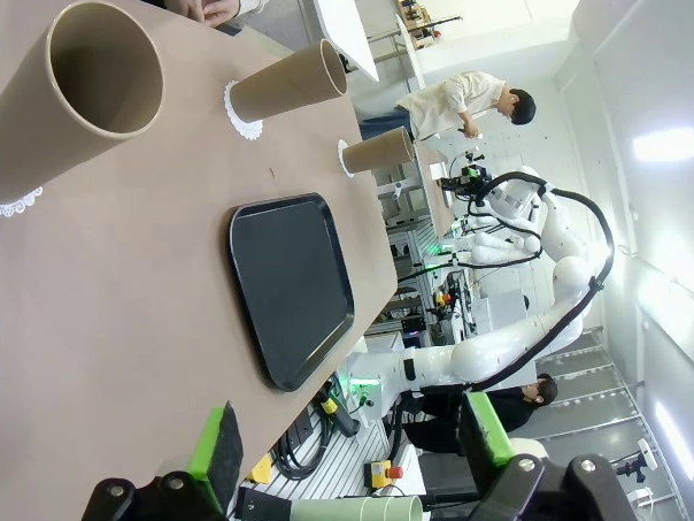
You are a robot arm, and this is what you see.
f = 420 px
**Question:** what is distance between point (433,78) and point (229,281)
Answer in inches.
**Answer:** 158.1 in

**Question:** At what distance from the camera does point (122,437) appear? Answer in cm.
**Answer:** 30.4 cm

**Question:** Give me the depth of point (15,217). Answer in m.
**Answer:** 0.249 m

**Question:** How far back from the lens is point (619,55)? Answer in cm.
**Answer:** 293.7 cm

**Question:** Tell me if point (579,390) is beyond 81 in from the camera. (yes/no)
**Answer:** yes

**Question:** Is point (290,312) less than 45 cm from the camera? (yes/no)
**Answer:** no

